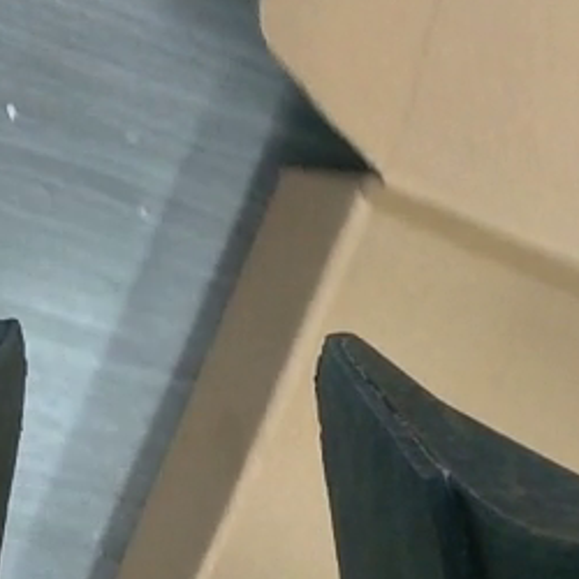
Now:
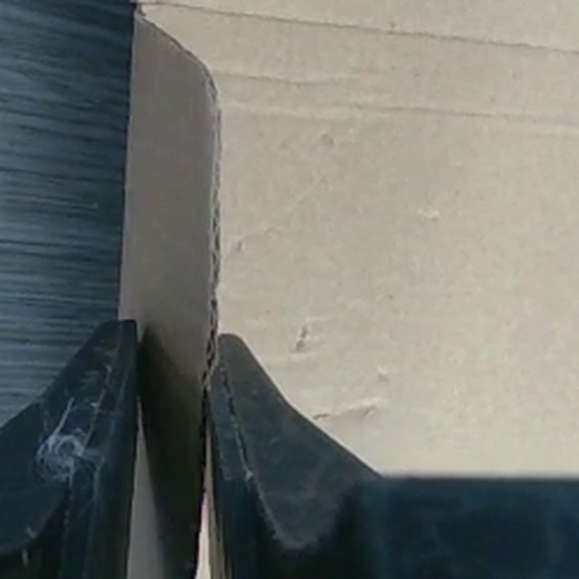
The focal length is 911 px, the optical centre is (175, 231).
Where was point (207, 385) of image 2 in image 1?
on the gripper
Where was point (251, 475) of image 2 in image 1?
on the gripper
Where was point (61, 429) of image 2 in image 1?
on the gripper
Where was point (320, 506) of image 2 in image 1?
on the gripper
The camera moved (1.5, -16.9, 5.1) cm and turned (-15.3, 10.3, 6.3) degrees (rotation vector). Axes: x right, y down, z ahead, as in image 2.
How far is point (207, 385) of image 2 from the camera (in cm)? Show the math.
Same point in image 1: it moves with the camera, so can't triangulate
Depth by eye ≈ 11.8 cm
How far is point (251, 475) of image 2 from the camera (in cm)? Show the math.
Same point in image 1: it moves with the camera, so can't triangulate
Depth by eye ≈ 8.5 cm
